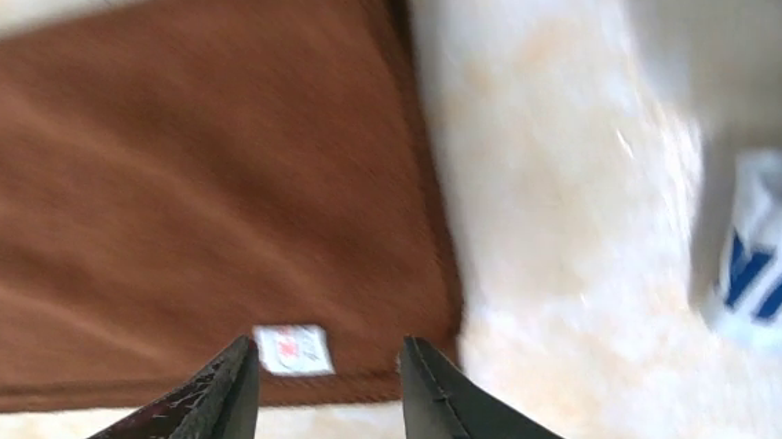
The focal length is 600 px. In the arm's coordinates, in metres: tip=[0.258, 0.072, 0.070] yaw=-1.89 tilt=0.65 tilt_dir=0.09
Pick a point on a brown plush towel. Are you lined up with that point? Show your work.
Brown plush towel: at (131, 183)
Going straight down, the gripper lands at: (383, 280)
Offset right in the image ≈ -0.091 m
Offset up in the image ≈ 0.029 m
Image right, in the arm's axes = (cos(yaw), sin(yaw)) = (cos(-1.89), sin(-1.89)) = (-0.314, -0.949)
Image up, in the arm's axes = (-sin(yaw), cos(yaw)) = (0.949, -0.314)
Move = offset right × image right + offset up × image up = -0.091 × (-0.314, -0.949) + 0.029 × (0.949, -0.314) = (0.056, 0.077) m
New position = tip + move = (0.258, 0.072) + (0.056, 0.077) = (0.314, 0.149) m
Distance to move = √(0.056² + 0.077²) = 0.095 m
Lined up (within 0.02 m)? 0.095 ≥ 0.02, so no
